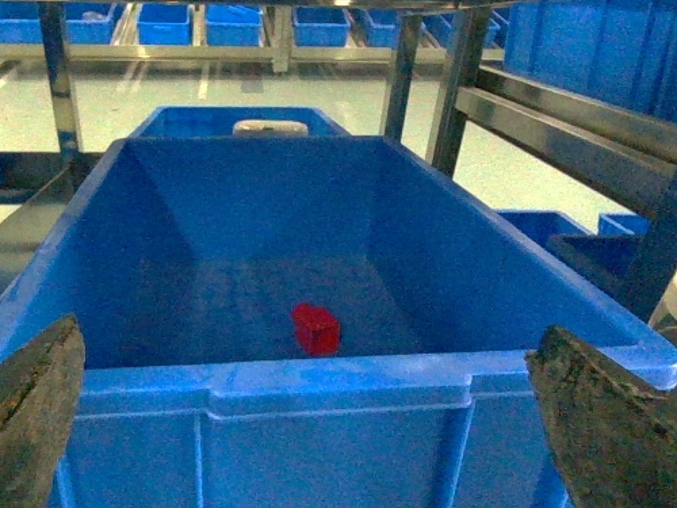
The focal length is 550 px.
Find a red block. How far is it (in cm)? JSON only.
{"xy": [316, 331], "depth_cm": 53.4}
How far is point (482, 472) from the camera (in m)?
0.282
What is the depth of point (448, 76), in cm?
103.7
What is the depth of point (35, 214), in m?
0.885
